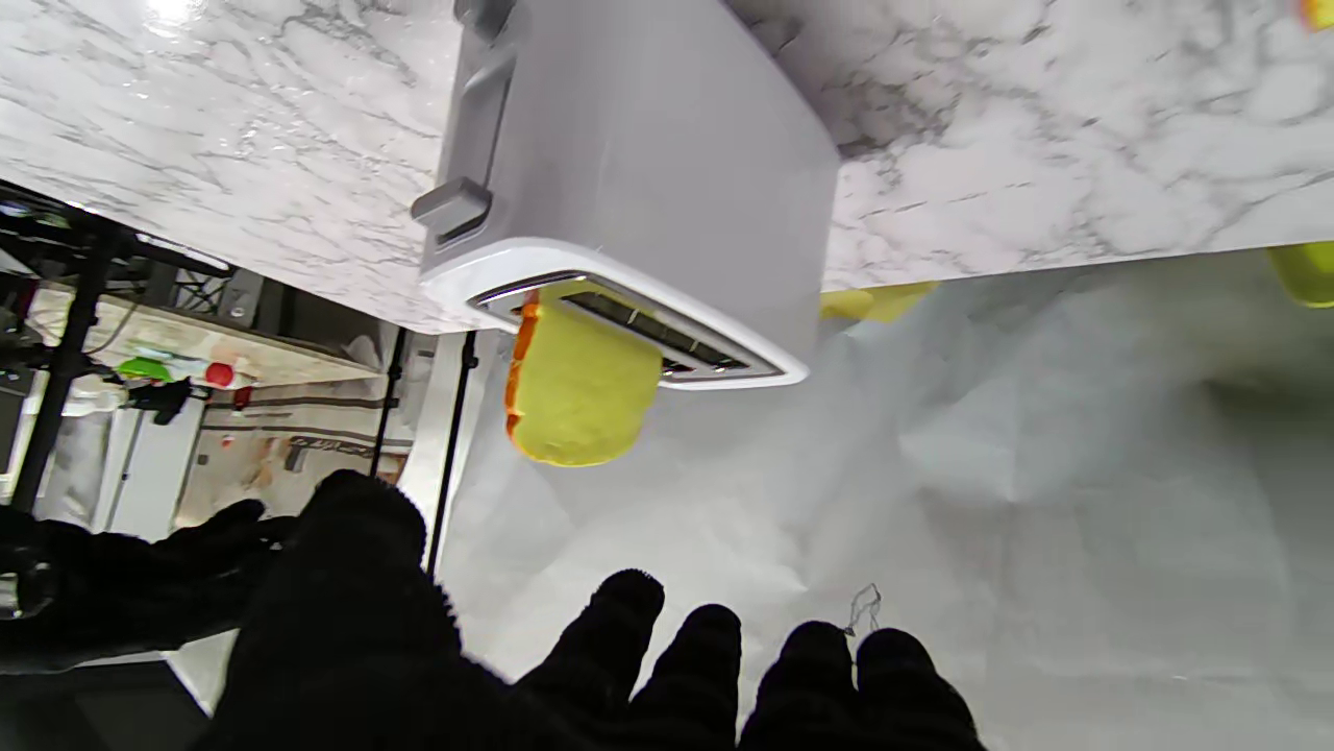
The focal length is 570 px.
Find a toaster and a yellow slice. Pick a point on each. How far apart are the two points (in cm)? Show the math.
Toaster: pixel (641, 158), depth: about 23.5 cm
Yellow slice: pixel (586, 371), depth: about 33.6 cm
Offset in the image plane: about 9.0 cm
Depth offset = 33.6 - 23.5 = 10.1 cm
Distance = sqrt(offset in the image plane^2 + depth offset^2) = sqrt(9.0^2 + 10.1^2) = 13.5 cm
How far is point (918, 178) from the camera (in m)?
0.410
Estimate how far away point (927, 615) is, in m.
0.738
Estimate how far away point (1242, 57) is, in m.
0.275
